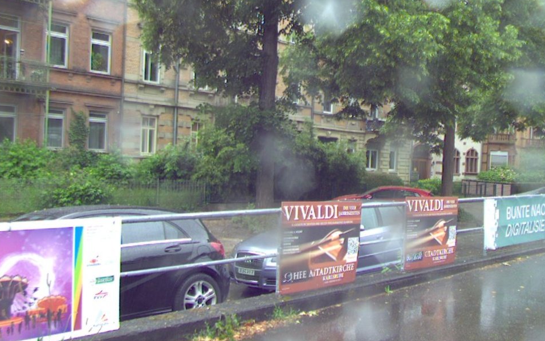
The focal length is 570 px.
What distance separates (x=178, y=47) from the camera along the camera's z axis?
1670cm

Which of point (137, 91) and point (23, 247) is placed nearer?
point (23, 247)

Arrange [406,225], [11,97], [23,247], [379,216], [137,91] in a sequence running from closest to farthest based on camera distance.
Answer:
[23,247], [406,225], [379,216], [11,97], [137,91]

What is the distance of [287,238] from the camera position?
531 cm

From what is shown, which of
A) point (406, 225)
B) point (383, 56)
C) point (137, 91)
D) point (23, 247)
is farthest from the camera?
point (137, 91)

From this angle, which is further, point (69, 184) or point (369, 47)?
point (69, 184)

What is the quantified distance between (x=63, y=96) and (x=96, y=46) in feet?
14.5

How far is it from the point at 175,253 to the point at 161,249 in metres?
0.17

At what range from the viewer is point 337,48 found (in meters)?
12.6

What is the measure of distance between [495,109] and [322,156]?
11909 millimetres

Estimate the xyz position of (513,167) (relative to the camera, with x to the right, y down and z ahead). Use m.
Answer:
(21.63, -0.26, 50.90)

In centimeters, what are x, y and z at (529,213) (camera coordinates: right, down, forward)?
(400, 64, 887)

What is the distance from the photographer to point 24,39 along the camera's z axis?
24196 millimetres

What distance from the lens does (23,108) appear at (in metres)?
24.3

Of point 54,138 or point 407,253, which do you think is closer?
point 407,253

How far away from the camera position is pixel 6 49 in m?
24.9

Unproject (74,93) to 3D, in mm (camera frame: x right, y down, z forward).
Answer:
(-9056, -3373, 25792)

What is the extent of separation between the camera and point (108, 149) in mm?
27114

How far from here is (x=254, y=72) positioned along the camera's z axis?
16614mm

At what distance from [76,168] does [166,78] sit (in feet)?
25.6

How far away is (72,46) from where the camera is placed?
2560cm

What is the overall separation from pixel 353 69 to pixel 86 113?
55.7 feet

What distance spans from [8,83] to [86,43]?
4678mm
